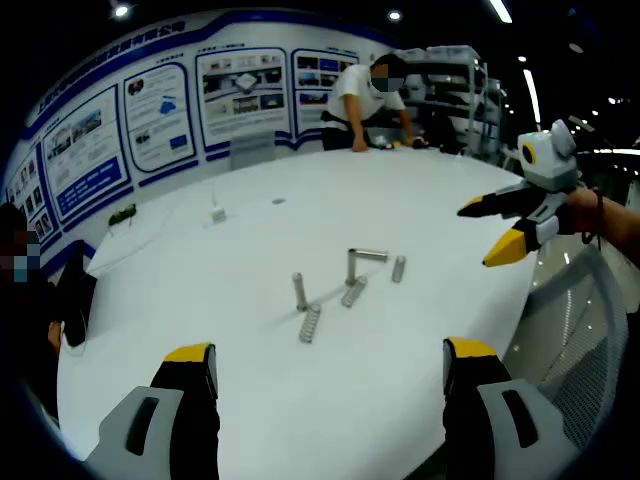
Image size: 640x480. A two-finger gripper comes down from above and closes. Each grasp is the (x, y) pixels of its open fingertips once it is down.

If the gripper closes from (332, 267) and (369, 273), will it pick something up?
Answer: Yes

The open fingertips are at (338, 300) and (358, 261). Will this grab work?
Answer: Yes

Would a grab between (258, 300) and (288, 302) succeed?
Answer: No

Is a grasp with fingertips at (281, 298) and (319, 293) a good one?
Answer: Yes

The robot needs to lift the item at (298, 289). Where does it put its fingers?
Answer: [[285, 285], [316, 303]]

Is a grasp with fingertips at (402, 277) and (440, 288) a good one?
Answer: No

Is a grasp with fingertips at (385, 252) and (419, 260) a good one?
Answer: No

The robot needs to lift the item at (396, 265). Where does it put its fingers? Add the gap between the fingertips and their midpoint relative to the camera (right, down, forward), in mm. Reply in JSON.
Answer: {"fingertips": [[386, 268], [409, 274]], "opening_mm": 38, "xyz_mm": [113, 40, 314]}

